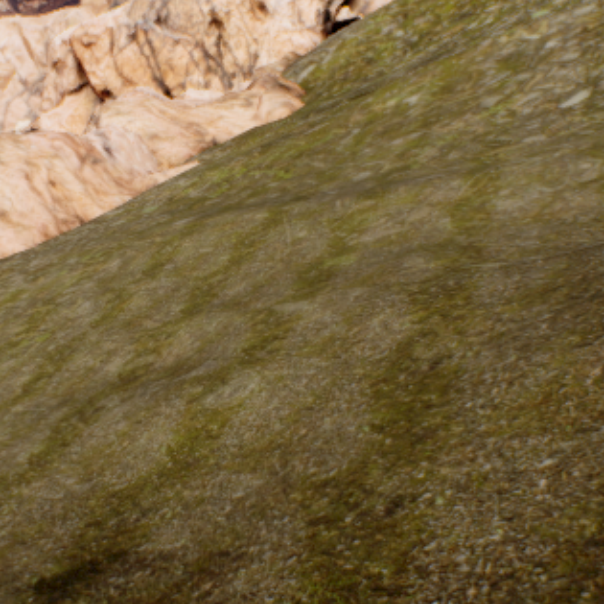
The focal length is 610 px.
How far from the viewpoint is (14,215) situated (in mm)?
30345

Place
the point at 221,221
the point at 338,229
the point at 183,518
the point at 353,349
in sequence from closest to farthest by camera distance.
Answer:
the point at 183,518 → the point at 353,349 → the point at 338,229 → the point at 221,221

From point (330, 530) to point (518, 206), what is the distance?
11782 mm

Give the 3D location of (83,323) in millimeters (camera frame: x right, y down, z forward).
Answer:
(-6444, 611, 17119)

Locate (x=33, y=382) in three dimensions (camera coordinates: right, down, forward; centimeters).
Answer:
(-674, 201, 1437)

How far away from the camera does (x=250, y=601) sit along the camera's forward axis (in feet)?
17.7

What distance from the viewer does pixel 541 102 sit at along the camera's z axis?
26381 mm

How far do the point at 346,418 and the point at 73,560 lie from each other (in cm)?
390

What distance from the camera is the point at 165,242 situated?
20827mm

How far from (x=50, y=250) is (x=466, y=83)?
2142 cm

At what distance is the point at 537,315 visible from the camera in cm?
871

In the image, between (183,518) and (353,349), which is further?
(353,349)

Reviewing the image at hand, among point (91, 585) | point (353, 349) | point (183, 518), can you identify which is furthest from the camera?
point (353, 349)

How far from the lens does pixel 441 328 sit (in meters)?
9.70

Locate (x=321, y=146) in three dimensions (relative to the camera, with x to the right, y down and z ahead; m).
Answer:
(0.71, -7.90, 32.12)

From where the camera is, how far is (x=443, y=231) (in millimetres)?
15728

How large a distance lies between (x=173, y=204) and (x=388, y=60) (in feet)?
108

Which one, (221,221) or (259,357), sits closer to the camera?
(259,357)

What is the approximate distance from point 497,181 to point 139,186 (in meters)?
25.8

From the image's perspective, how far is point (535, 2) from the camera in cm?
4923

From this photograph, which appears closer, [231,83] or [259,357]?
[259,357]

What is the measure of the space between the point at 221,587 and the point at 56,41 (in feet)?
272

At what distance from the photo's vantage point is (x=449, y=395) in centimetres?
783
